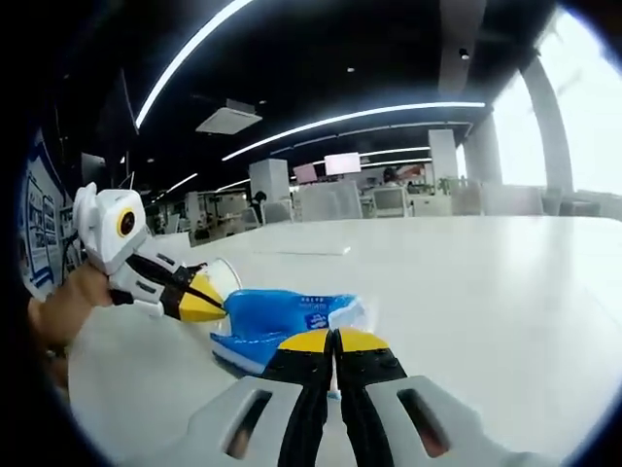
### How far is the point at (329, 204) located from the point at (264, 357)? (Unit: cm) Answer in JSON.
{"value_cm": 147.3}

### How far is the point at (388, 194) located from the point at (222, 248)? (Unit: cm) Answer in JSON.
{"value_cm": 229.3}

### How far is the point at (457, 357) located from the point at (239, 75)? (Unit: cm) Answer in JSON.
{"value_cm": 328.1}

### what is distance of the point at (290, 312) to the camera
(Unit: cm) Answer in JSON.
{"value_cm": 14.7}

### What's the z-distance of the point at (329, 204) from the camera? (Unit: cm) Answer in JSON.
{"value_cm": 156.4}

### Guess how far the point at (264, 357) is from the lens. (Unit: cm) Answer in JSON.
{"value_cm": 13.1}

